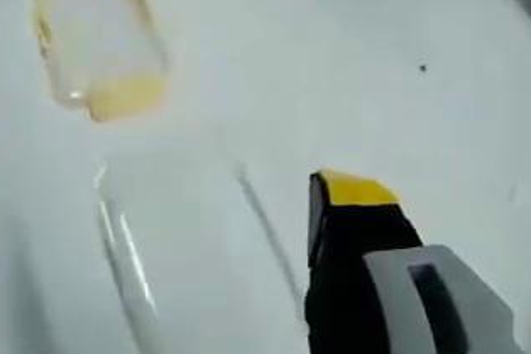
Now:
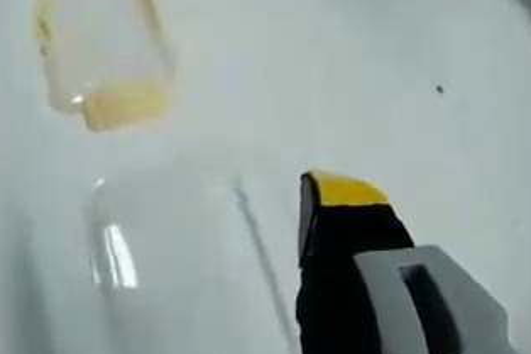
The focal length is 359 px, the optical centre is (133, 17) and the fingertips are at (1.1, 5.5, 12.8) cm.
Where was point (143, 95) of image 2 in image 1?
[140, 89]
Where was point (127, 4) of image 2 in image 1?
[120, 4]
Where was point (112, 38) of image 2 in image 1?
[107, 36]
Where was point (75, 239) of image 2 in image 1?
[82, 230]
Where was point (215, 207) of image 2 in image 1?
[219, 194]
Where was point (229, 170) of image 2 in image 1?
[229, 157]
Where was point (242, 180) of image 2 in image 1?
[245, 168]
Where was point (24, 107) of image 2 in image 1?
[25, 105]
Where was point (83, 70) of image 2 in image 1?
[81, 67]
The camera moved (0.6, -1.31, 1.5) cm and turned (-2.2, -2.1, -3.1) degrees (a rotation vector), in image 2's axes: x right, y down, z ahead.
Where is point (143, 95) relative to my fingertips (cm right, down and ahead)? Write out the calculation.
In image 1: (140, 89)
Lens distortion: small
With the camera's turn undone = (140, 89) rotated by (2.2, 2.1, 3.1) degrees = (150, 75)
Parallax in y = 75 − 95 = -20 px
Pixels from centre = 75 − 17 = 58 px
Depth = (focal length × move down − pixels from centre × move ahead) ÷ parallax = (359 × (-1.31) − 58 × 1.5) ÷ (-20) = (-470.29 − 87) ÷ (-20) = -557.29 ÷ (-20) = 27.9 cm
Right of the camera = (x − centre x) × depth ÷ focal length = (143 − 133) × 27.9 ÷ 359 = 0.8 cm
Down from the camera = (y − centre y) × depth ÷ focal length = (95 − 17) × 27.9 ÷ 359 = 6.1 cm
From the fingertips = (right, down, depth) − fingertips = (0.8, 6.1, 27.9) − (1.1, 5.5, 12.8) = (-0.3, 0.6, 15.1) cm
Between the fingers? no
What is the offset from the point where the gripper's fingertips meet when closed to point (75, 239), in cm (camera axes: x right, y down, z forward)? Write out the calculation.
In image 1: (82, 230)
Lens distortion: too large to triangulate
Depth by eye ≈ 19.4 cm
Right of the camera ≈ -3.7 cm
Down from the camera ≈ 14.1 cm
From the fingertips = (right, down, depth) − fingertips = (-3.7, 14.1, 19.4) − (1.1, 5.5, 12.8) = (-4.8, 8.6, 6.6) cm
Between the fingers? no
